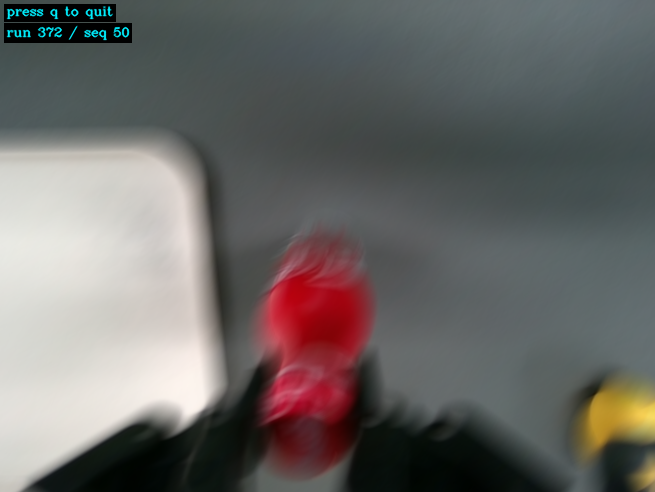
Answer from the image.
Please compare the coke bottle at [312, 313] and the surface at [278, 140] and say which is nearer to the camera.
the coke bottle at [312, 313]
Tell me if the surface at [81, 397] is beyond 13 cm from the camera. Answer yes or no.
yes
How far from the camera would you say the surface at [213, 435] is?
The camera is 9.8 cm from the surface at [213, 435].
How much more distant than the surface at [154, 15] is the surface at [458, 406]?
Close to 8.1 cm.
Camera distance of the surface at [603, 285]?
29.7 cm or so.
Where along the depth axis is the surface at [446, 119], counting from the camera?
Its depth is about 26.1 cm.
